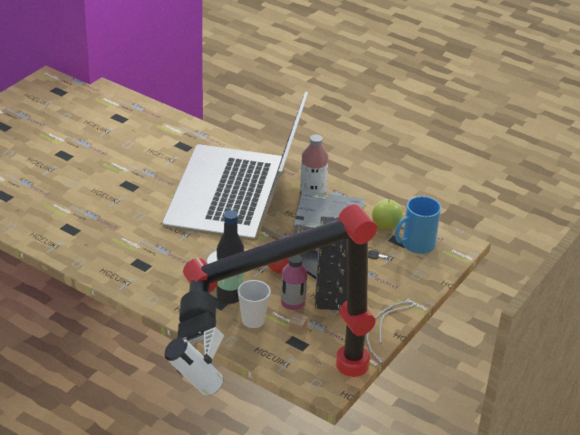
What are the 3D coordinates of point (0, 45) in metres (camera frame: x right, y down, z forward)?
(-0.845, -0.501, 3.608)

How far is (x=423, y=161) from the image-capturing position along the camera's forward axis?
4.680m

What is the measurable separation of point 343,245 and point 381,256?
0.287 metres

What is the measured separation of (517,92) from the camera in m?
5.095

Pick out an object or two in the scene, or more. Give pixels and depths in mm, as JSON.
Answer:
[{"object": "bottle", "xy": [314, 167], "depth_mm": 3016}]

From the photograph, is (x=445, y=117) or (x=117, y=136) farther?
(x=445, y=117)

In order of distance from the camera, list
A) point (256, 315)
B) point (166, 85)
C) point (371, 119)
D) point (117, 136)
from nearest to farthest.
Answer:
point (256, 315) → point (117, 136) → point (166, 85) → point (371, 119)

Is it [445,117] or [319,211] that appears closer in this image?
[319,211]

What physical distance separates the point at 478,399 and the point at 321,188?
3.356 feet

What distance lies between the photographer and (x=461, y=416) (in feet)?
12.007

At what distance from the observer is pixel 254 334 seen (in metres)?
2.694

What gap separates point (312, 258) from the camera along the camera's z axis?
289.2cm

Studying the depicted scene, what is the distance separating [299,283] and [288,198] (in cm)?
42.0

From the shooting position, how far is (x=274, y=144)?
186.23 inches

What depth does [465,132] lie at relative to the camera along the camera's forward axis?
484.7 centimetres

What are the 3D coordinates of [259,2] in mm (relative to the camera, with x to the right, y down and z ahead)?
(-138, -978, 5617)

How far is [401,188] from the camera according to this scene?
178.85 inches

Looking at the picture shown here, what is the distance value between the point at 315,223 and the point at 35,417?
1.181 metres
